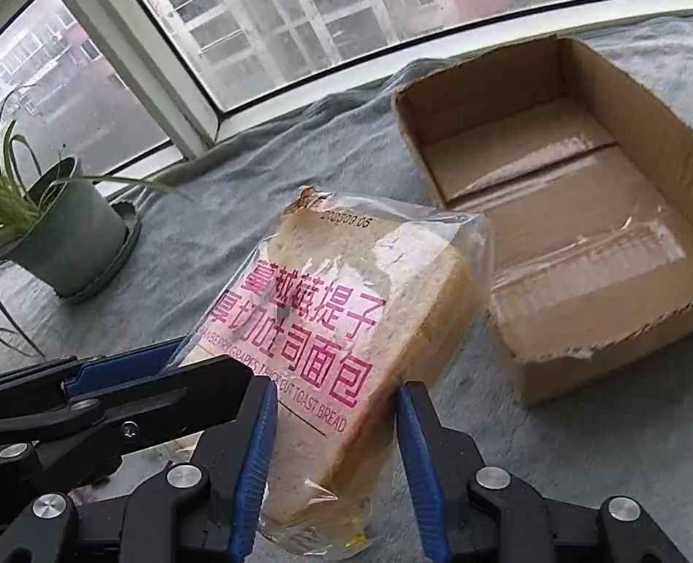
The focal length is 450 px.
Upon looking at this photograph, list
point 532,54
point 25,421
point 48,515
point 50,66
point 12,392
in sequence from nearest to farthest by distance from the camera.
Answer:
1. point 48,515
2. point 25,421
3. point 12,392
4. point 532,54
5. point 50,66

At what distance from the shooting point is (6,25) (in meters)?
0.37

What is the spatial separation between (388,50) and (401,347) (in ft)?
1.47

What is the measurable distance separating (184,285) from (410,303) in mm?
325

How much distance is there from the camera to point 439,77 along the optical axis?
333 mm

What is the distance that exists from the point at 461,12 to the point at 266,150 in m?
0.27

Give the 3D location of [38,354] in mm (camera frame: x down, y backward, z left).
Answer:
(88, -444, 368)

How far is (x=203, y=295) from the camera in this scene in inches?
14.89

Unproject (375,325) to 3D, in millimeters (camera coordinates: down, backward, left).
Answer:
(12, -119, -8)

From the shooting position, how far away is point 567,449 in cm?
20.1

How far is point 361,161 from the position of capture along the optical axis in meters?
0.40

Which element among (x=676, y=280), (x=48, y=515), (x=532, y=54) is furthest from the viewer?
(x=532, y=54)

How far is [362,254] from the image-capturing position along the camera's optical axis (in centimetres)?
13.1

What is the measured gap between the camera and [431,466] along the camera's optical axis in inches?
3.28

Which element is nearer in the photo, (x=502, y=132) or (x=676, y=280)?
(x=676, y=280)

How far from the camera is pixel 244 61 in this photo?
47.5 centimetres

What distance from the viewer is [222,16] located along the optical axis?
42.8 cm

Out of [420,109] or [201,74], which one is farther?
[201,74]

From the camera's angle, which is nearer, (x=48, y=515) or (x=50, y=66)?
(x=48, y=515)

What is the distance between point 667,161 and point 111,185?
0.65 metres

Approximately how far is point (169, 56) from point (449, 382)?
451mm

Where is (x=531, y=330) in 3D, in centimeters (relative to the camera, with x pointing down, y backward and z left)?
(2.8, -24.5, -10.7)

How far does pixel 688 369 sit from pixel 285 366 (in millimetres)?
217
